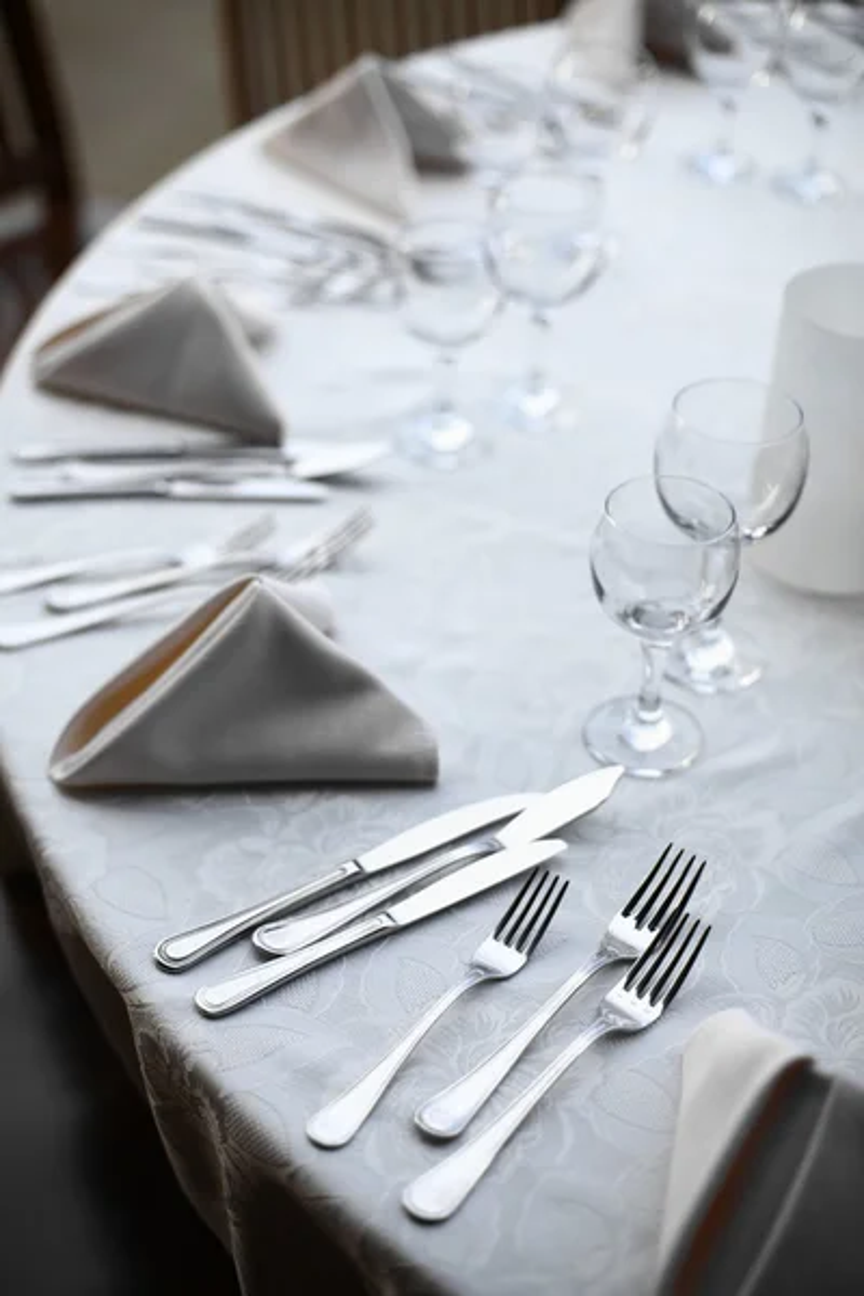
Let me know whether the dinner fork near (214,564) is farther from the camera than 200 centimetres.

No

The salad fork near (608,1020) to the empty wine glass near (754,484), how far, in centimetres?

32.8 centimetres

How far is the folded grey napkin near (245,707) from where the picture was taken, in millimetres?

1172 millimetres

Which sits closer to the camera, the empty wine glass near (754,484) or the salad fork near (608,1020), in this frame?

The salad fork

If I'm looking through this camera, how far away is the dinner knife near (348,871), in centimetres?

110.8 centimetres

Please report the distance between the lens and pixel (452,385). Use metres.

1.495 metres

